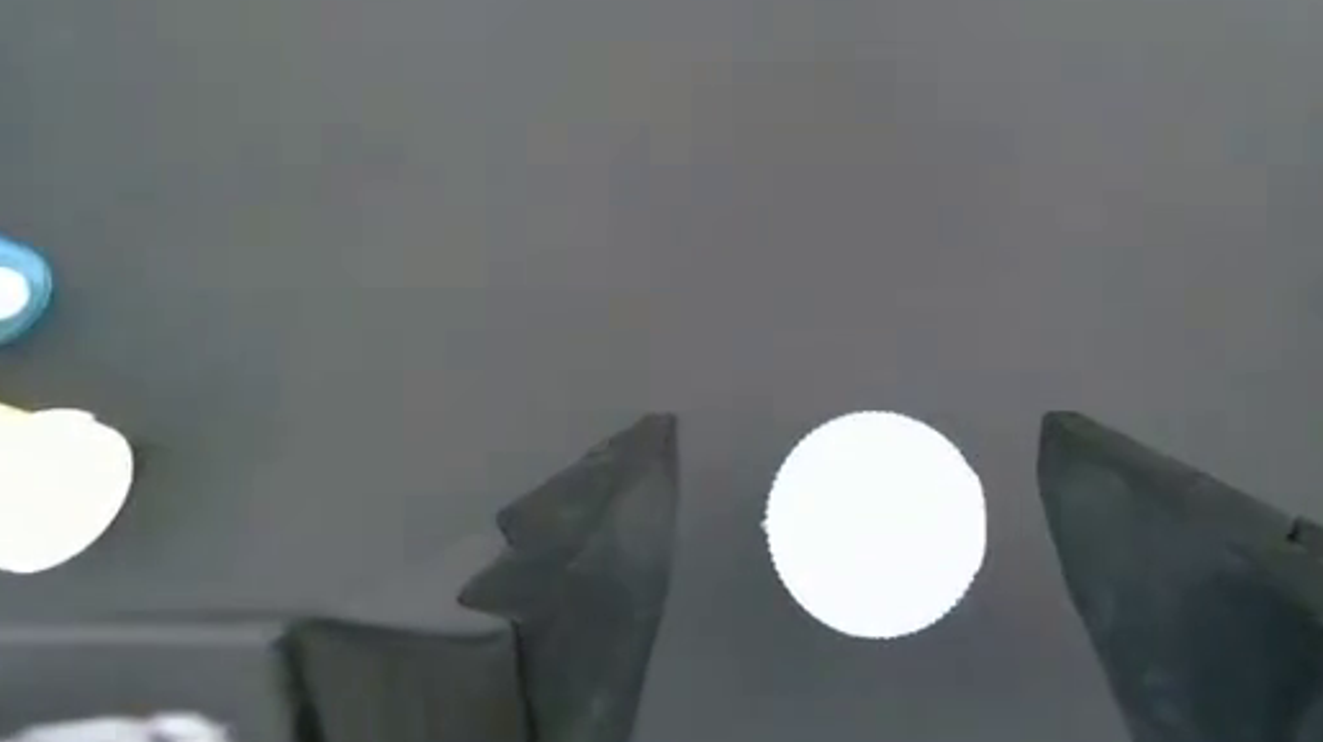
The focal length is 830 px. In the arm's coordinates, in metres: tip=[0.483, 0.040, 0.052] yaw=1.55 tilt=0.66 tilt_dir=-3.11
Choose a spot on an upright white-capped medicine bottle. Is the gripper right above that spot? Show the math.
Upright white-capped medicine bottle: at (879, 522)
Where the gripper would land: (843, 481)
Gap right in the image ≈ 0.001 m
Gap up in the image ≈ -0.010 m
Image right, in the arm's axes = (cos(yaw), sin(yaw)) = (cos(1.55), sin(1.55)) = (0.021, 1.000)
Image up, in the arm's axes = (-sin(yaw), cos(yaw)) = (-1.000, 0.021)
Move = gap right × image right + gap up × image up = 0.001 × (0.021, 1.000) + (-0.010) × (-1.000, 0.021) = (0.010, 0.001) m
Goal = tip + move = (0.483, 0.040) + (0.010, 0.001) = (0.493, 0.041) m
Length of the move = √(0.010² + 0.001²) = 0.010 m
Lined up (within 0.02 m)? 0.010 < 0.02, so yes
